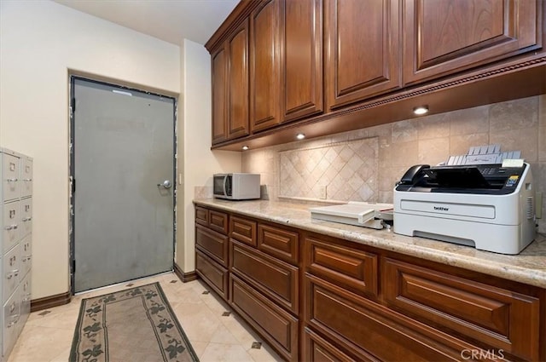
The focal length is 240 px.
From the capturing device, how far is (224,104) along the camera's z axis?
8.27 feet

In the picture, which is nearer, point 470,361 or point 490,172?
point 470,361

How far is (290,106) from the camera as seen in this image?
1.68m

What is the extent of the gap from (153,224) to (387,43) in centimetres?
278

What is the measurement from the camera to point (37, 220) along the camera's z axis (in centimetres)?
205

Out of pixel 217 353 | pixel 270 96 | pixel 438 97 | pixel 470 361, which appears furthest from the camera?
pixel 270 96

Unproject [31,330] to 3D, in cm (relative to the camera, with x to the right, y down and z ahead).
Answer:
(-181, 112, 177)

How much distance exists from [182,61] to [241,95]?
1021 mm

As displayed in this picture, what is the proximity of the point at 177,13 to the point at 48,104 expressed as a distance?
4.66ft

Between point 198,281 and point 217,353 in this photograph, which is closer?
point 217,353

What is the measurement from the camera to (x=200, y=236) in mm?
2512

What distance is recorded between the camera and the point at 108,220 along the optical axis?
8.18 ft

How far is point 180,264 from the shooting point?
2.72 meters

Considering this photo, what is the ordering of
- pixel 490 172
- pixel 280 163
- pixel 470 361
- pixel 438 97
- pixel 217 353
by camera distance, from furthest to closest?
pixel 280 163 > pixel 217 353 > pixel 438 97 > pixel 490 172 > pixel 470 361

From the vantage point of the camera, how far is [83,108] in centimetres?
235

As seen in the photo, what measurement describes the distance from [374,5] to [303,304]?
5.18 feet

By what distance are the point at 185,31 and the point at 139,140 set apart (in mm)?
1283

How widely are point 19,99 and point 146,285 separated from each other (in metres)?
2.03

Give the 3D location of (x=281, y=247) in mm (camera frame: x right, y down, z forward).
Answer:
(48, 397, 1409)

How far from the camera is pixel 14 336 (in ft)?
5.22

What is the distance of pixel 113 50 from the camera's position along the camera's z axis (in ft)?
7.89

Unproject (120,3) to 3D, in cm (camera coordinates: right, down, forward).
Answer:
(-136, -159, 211)

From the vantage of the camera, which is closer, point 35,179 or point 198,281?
point 35,179
